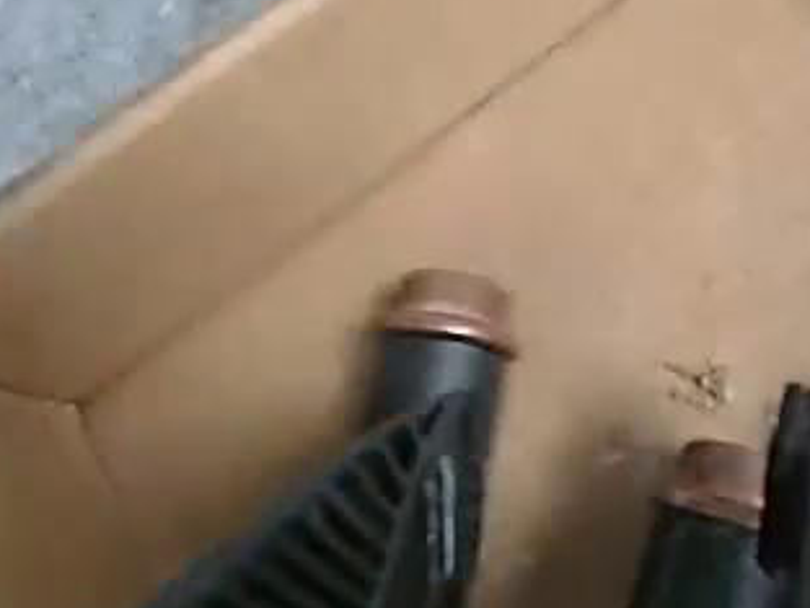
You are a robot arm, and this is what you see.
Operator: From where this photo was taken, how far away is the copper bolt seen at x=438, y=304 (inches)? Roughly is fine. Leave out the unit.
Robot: 6
